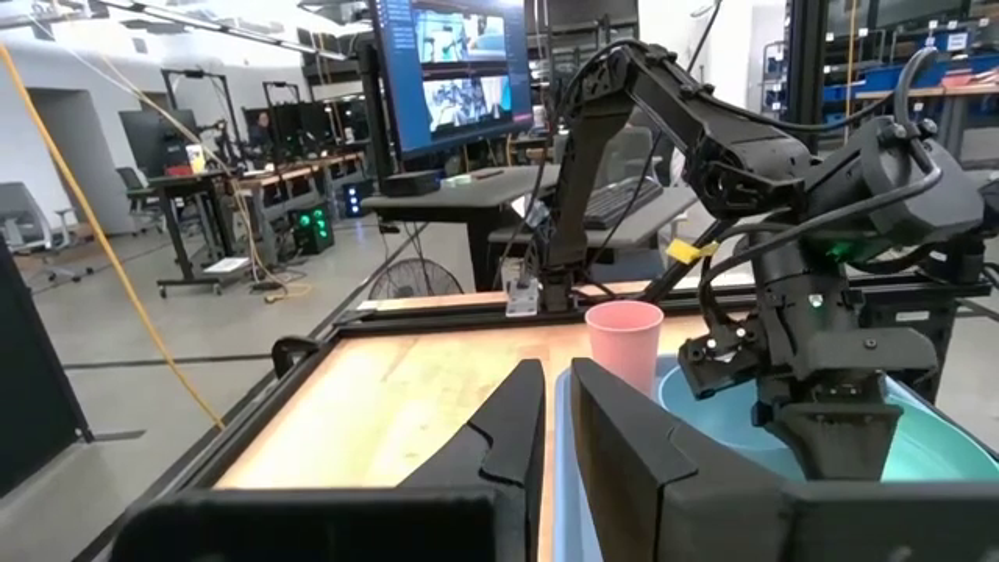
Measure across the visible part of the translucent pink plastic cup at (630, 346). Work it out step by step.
Real span ~ 7.1 cm
Edge pixels: (590, 341), (656, 350)
Apparent span = sqrt((656 - 590)**2 + (350 - 341)**2) = 67 px
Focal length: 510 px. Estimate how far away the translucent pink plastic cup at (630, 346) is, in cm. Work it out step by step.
Depth = focal length * real span / apparent span = 510 * 7.1 / 67 = 54.0 cm
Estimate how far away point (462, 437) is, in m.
0.071
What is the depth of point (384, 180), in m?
1.375
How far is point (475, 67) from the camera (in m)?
1.424
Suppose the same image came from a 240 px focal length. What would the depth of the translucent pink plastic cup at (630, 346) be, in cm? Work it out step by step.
Depth = focal length * real span / apparent span = 240 * 7.1 / 67 = 25.4 cm
